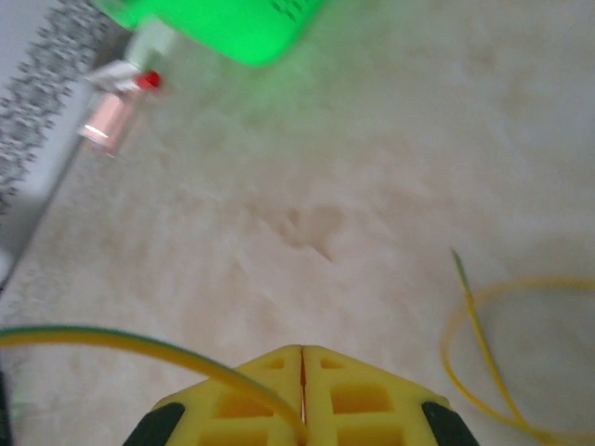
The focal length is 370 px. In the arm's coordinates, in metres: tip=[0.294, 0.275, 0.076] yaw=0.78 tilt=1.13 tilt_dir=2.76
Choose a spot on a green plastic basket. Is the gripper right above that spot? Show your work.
Green plastic basket: pixel (251, 32)
Where the gripper would land: (402, 386)
Offset right in the image ≈ -0.051 m
Offset up in the image ≈ 0.215 m
Image right, in the arm's axes = (cos(yaw), sin(yaw)) = (cos(0.78), sin(0.78)) = (0.711, 0.703)
Image up, in the arm's axes = (-sin(yaw), cos(yaw)) = (-0.703, 0.711)
Move = offset right · image right + offset up · image up = -0.051 · (0.711, 0.703) + 0.215 · (-0.703, 0.711) = (-0.187, 0.117) m
Target = tip + move = (0.294, 0.275) + (-0.187, 0.117) = (0.107, 0.392) m
Distance to move = √((-0.187)² + 0.117²) = 0.221 m
Lined up (within 0.02 m)? 0.221 ≥ 0.02, so no
